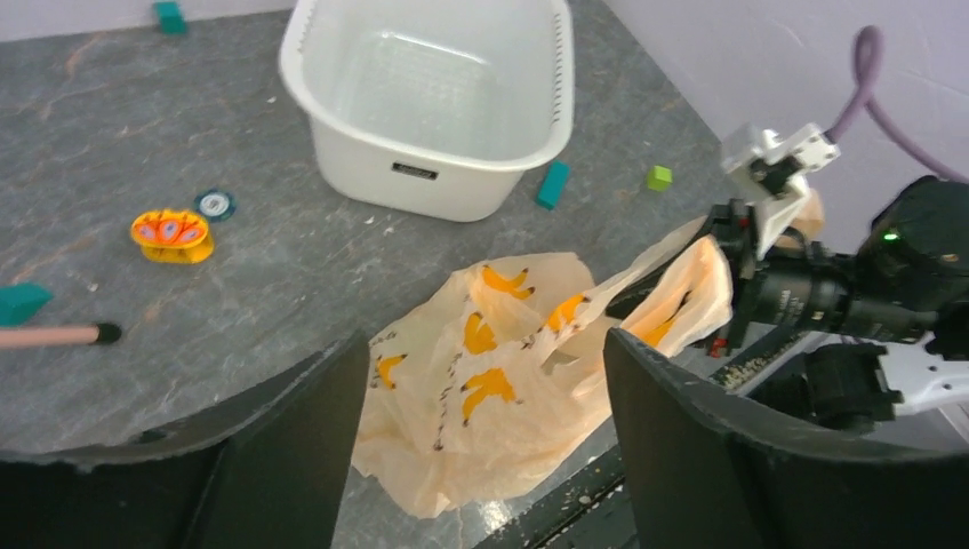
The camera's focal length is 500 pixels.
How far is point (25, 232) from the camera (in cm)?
45.6
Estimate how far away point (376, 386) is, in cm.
40.3
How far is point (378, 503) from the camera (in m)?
0.444
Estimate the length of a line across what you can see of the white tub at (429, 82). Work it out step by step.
True span ≈ 26.6 cm
Edges: (305, 110), (573, 110)
Span in the image = 573 − 305 = 268 px
